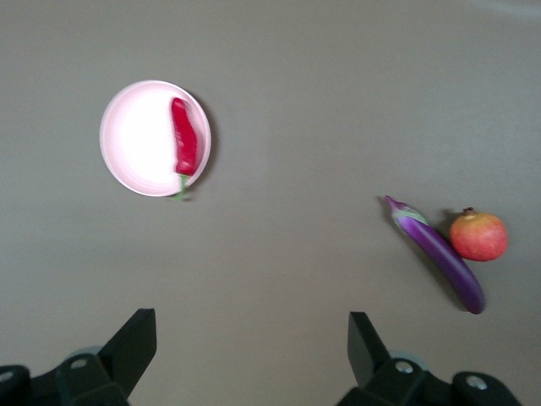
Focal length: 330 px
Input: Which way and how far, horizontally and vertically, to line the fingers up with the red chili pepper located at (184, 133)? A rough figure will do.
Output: Go 14 cm to the left and 15 cm up.
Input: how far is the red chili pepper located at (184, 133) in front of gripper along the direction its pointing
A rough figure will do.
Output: 39 cm.
